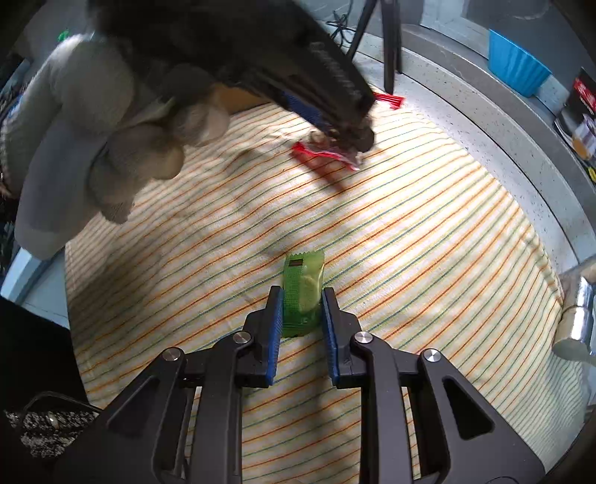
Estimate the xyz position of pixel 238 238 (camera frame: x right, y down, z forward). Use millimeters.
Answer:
(-37, 2, 138)

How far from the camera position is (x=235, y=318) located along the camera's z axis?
11.8 centimetres

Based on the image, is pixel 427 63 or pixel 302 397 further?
pixel 427 63

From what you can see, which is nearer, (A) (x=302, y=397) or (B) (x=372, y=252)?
(A) (x=302, y=397)

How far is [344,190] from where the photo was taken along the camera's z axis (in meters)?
0.146

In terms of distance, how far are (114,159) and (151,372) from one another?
0.258 feet

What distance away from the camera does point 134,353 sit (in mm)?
109

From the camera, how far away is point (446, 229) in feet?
0.420

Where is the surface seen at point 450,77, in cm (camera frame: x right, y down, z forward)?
(21.6, -22.4, 21.3)

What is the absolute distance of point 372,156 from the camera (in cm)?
15.8

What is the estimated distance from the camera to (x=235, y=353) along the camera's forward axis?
0.067 meters

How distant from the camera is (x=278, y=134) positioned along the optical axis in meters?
0.174

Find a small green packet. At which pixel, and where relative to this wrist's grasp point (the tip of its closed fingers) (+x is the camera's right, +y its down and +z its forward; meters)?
(301, 290), offset (0.000, -0.009, -0.016)

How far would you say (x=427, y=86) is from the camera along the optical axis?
25.9 cm

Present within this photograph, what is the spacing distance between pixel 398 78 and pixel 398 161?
0.798ft

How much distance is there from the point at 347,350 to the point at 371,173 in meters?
0.119

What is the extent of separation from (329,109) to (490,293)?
0.144m

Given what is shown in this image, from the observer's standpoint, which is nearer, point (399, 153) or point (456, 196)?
point (456, 196)
